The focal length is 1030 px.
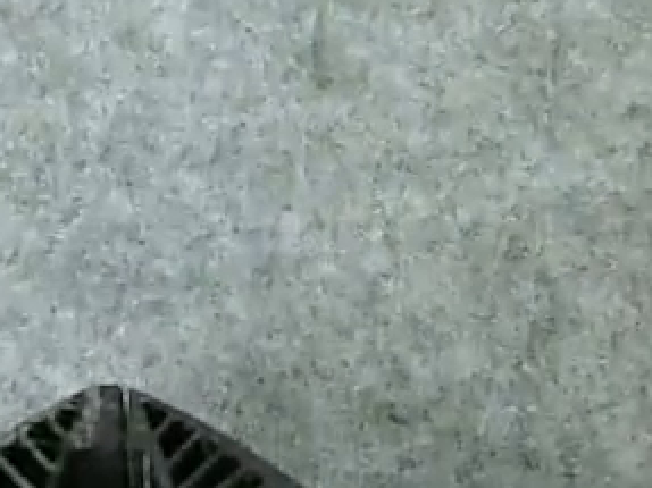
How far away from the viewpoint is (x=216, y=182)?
14.1 centimetres

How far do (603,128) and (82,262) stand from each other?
0.241 ft

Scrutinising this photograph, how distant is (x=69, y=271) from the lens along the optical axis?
0.135 meters

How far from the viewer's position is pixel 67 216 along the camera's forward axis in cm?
13.7

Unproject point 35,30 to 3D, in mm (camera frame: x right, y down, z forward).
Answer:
(-42, -31, 146)

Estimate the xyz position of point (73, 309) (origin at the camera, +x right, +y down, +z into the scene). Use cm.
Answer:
(-3.3, 0.9, 13.4)

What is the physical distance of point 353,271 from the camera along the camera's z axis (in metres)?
0.139

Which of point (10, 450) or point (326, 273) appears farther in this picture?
point (326, 273)

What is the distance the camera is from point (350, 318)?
0.450ft

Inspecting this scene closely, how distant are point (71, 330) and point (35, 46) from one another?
43mm

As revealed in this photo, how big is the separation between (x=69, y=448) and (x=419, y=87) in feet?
0.232

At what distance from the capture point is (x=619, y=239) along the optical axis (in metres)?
0.145

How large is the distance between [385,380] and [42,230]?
5.0cm

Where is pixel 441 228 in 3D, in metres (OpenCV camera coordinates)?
(0.015, -0.002, 0.142)

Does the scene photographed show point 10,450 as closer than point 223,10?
Yes

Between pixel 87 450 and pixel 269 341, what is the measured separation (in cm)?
3.1

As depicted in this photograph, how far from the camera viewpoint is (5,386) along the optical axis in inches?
5.10

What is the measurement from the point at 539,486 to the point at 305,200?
4.7cm

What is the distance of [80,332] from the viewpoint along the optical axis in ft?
0.436

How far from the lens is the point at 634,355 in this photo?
0.460 feet
